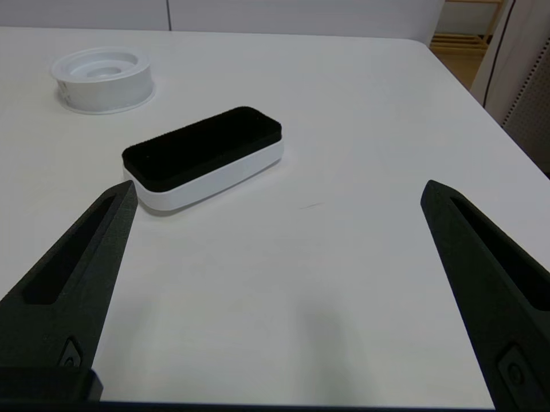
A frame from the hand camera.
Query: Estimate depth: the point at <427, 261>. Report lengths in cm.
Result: About 26.3 centimeters
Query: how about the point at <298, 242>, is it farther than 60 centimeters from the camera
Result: No
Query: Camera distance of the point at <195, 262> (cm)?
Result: About 23.7 centimeters
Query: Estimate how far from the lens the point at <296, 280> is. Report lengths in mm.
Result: About 237 millimeters
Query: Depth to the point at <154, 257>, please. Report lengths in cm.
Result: About 23.6 centimeters
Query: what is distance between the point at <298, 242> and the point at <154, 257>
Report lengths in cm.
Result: About 9.8 centimeters
